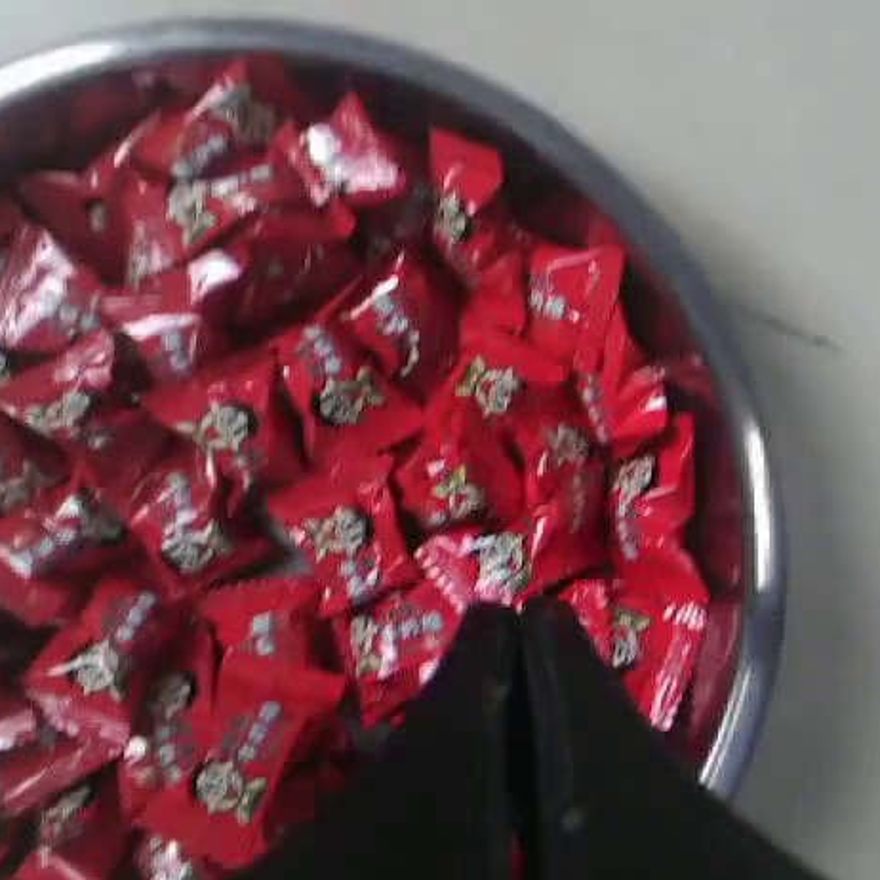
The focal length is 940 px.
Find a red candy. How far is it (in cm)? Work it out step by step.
Location: (340, 515)
Edges: (325, 475), (372, 597)
Apparent span = √((372 - 325)² + (597 - 475)²) = 131 px
True span ≈ 3.1 cm
Depth = focal length · true span / apparent span = 940 · 3.1 / 131 = 22.2 cm
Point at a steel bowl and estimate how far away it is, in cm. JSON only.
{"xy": [39, 113], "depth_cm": 20.9}
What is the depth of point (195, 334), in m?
0.215
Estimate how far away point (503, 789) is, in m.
0.077
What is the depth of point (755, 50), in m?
0.238
